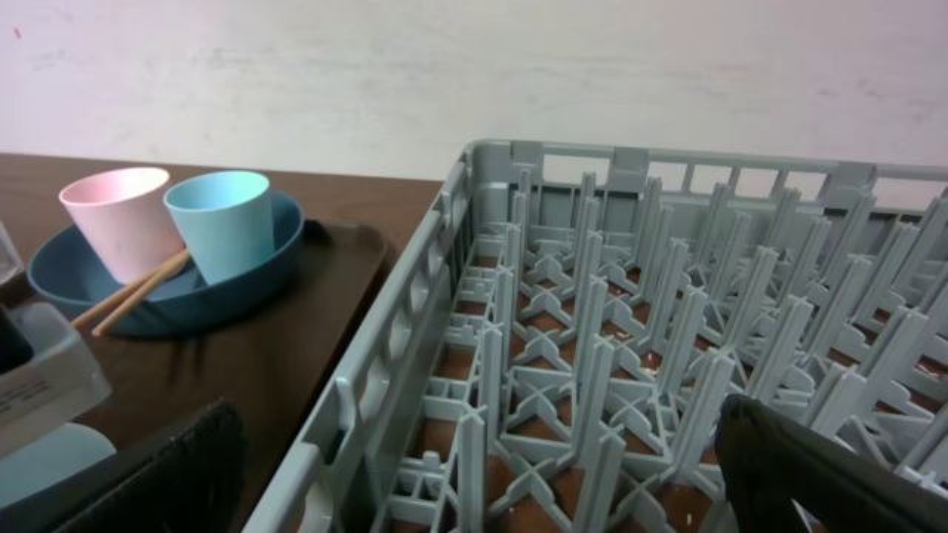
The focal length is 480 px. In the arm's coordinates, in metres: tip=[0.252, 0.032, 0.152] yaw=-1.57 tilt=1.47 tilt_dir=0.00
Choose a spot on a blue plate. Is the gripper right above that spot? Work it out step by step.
Blue plate: pixel (188, 305)
Spot straight below the gripper: below the picture
Error right in the picture ≈ -0.201 m
Error up in the picture ≈ 0.210 m
Picture right, in the arm's axes = (cos(yaw), sin(yaw)) = (cos(-1.57), sin(-1.57)) = (0.001, -1.000)
Picture up, in the arm's axes = (-sin(yaw), cos(yaw)) = (1.000, 0.001)
Move = error right × picture right + error up × picture up = -0.201 × (0.001, -1.000) + 0.210 × (1.000, 0.001) = (0.210, 0.201) m
New position = tip + move = (0.252, 0.032) + (0.210, 0.201) = (0.462, 0.233) m
Distance to move = √(0.210² + 0.201²) = 0.291 m
Lined up (within 0.02 m)? 0.291 ≥ 0.02, so no
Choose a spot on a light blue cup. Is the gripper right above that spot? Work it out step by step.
Light blue cup: pixel (222, 252)
Spot straight below the gripper: below the picture
Error right in the picture ≈ -0.192 m
Error up in the picture ≈ 0.255 m
Picture right, in the arm's axes = (cos(yaw), sin(yaw)) = (cos(-1.57), sin(-1.57)) = (0.001, -1.000)
Picture up, in the arm's axes = (-sin(yaw), cos(yaw)) = (1.000, 0.001)
Move = error right × picture right + error up × picture up = -0.192 × (0.001, -1.000) + 0.255 × (1.000, 0.001) = (0.255, 0.192) m
New position = tip + move = (0.252, 0.032) + (0.255, 0.192) = (0.507, 0.224) m
Distance to move = √(0.255² + 0.192²) = 0.319 m
Lined up (within 0.02 m)? 0.319 ≥ 0.02, so no
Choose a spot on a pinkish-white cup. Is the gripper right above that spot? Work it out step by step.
Pinkish-white cup: pixel (113, 202)
Spot straight below the gripper: below the picture
Error right in the picture ≈ -0.265 m
Error up in the picture ≈ 0.261 m
Picture right, in the arm's axes = (cos(yaw), sin(yaw)) = (cos(-1.57), sin(-1.57)) = (0.001, -1.000)
Picture up, in the arm's axes = (-sin(yaw), cos(yaw)) = (1.000, 0.001)
Move = error right × picture right + error up × picture up = -0.265 × (0.001, -1.000) + 0.261 × (1.000, 0.001) = (0.261, 0.265) m
New position = tip + move = (0.252, 0.032) + (0.261, 0.265) = (0.513, 0.297) m
Distance to move = √(0.261² + 0.265²) = 0.372 m
Lined up (within 0.02 m)? 0.372 ≥ 0.02, so no
